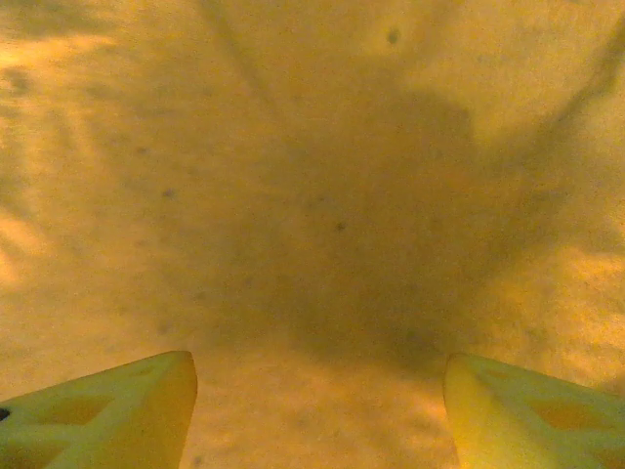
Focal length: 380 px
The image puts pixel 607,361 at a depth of 0.100 m.
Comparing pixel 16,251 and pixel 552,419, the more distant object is pixel 16,251.
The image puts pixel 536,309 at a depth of 0.103 m.
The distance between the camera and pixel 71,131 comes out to 0.120 m.
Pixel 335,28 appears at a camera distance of 0.110 m.
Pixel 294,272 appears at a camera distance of 0.112 m.
